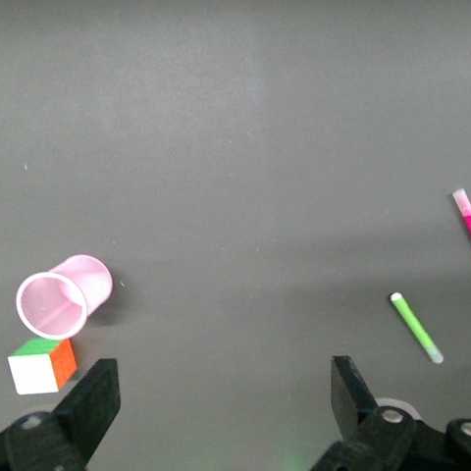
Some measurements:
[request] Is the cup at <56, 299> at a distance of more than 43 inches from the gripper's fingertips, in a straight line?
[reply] no
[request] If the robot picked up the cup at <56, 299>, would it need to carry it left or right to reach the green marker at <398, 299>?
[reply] right
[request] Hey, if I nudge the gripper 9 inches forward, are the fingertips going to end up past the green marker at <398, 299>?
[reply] no
